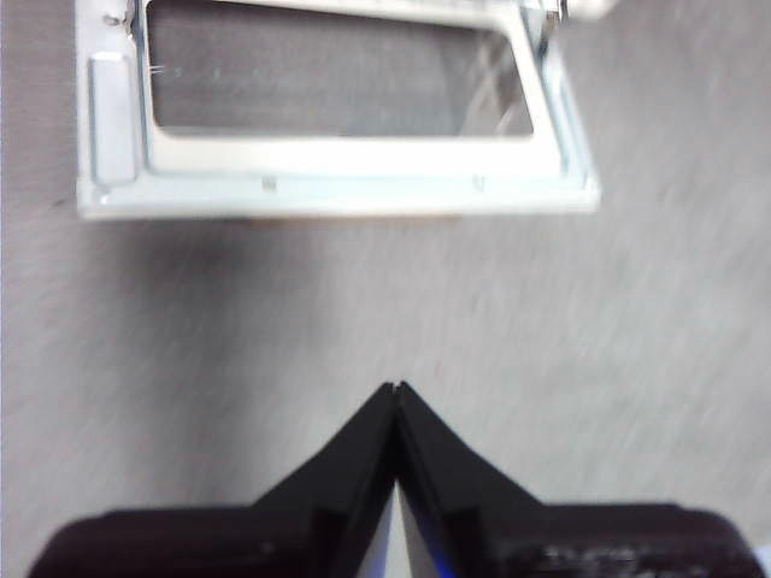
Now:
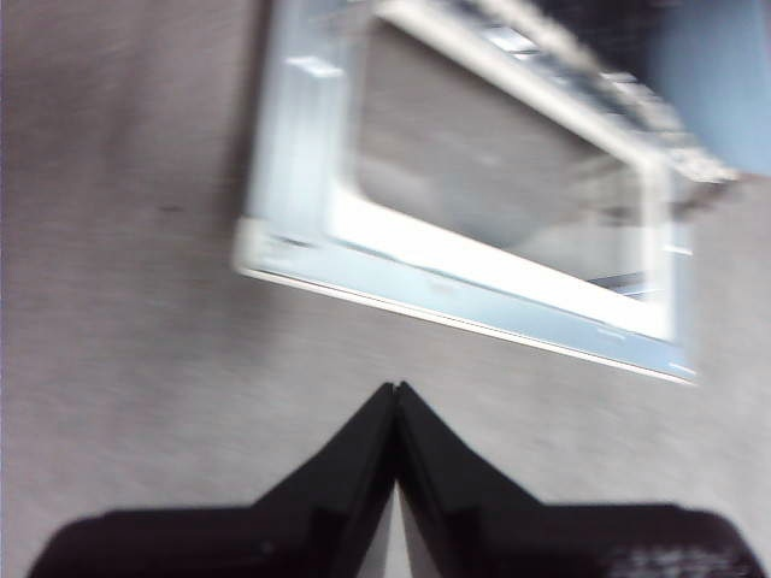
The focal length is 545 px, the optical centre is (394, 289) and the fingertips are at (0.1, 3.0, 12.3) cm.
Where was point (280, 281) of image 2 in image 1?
[123, 217]
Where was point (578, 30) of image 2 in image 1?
out of view
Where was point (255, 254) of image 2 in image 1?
[88, 200]
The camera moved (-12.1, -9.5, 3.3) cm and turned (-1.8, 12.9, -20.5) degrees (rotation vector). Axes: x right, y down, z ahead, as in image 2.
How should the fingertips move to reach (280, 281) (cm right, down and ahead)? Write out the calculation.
Same point in image 1: (123, 217)
Lens distortion: small
Without the rotation = (123, 217) rotated by (1.8, -12.9, 20.5) degrees = (3, 59)
Parallax in x = 3 − 280 = -277 px
Pixels from centre = 3 − 394 = -391 px
Depth = (focal length × move right − pixels from centre × move ahead) / parallax = (545 × (-12.1) − (-391) × 3.3) / (-277) = (-6594.5 − (-1290.3)) / (-277) = -5304.2 / (-277) = 19.1 cm
Right of the camera = (x − centre x) × depth / focal length = (280 − 394) × 19.1 / 545 = -4.0 cm
Down from the camera = (y − centre y) × depth / focal length = (281 − 289) × 19.1 / 545 = -0.3 cm
Offset = (right, down, depth) − fingertips = (-4.0, -0.3, 19.1) − (0.1, 3.0, 12.3) = (-4.1, -3.3, 6.8) cm
Would closing now pinch that exact spot? no
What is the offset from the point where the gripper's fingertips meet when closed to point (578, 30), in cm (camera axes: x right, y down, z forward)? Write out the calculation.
Same point in image 1: out of view, so can't triangulate
Depth ≈ 28.4 cm
Right of the camera = (x − centre x) × depth / focal length = (578 − 394) × 28.4 / 545 = 9.6 cm
Down from the camera = (y − centre y) × depth / focal length = (30 − 289) × 28.4 / 545 = -13.5 cm
Offset = (right, down, depth) − fingertips = (9.6, -13.5, 28.4) − (0.1, 3.0, 12.3) = (9.5, -16.5, 16.1) cm
Would closing now pinch that exact spot? no
